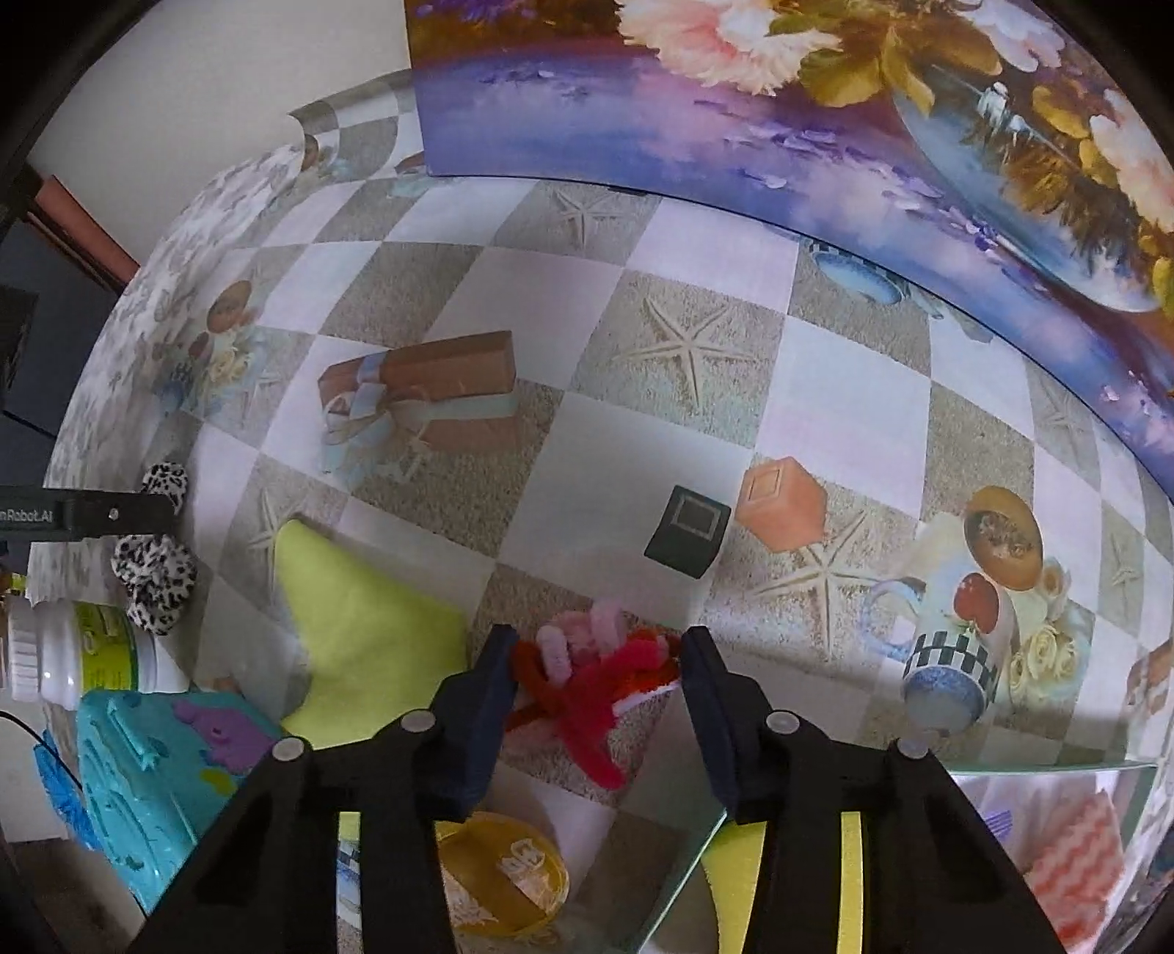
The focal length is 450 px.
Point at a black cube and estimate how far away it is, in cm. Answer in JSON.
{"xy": [686, 533], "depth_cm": 13.7}
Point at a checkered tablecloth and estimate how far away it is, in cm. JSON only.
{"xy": [515, 295], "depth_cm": 16.5}
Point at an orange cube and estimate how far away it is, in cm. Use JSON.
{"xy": [781, 503], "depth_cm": 13.6}
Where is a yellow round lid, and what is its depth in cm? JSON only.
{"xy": [505, 872], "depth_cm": 10.1}
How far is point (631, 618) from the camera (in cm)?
13.4
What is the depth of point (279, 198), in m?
0.223
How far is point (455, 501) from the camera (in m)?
0.148
